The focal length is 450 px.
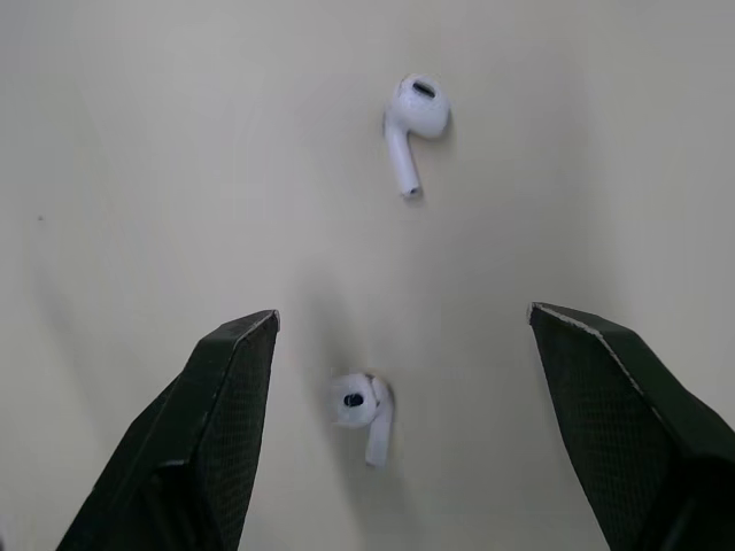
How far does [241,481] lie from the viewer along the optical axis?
74 millimetres

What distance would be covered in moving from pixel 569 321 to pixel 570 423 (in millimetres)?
19

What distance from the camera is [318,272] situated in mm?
143

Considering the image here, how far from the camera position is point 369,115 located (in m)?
0.133

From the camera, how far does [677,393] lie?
0.208 feet

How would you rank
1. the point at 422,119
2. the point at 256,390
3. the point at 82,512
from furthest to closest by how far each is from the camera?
1. the point at 422,119
2. the point at 256,390
3. the point at 82,512

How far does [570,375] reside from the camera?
0.272ft

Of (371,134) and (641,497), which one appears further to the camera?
(371,134)

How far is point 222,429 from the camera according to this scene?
0.217 ft

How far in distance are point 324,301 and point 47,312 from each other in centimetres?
9.8

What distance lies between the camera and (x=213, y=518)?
6.3 cm

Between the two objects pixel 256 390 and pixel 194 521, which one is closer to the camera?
pixel 194 521

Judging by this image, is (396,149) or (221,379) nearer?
(221,379)

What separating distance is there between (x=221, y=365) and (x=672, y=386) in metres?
0.068

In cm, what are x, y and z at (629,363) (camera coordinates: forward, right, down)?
(6.8, 4.0, 1.3)

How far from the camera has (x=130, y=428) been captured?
63 millimetres

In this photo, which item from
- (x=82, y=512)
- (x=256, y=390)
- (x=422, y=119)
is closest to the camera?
(x=82, y=512)

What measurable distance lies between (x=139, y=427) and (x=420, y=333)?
94 millimetres

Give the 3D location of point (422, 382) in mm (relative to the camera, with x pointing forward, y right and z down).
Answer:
(146, 17, 34)

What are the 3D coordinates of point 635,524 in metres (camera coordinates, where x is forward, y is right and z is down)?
(0.064, 0.039, 0.036)

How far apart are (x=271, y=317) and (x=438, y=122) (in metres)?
0.073

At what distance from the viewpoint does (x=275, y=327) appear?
4.03 inches
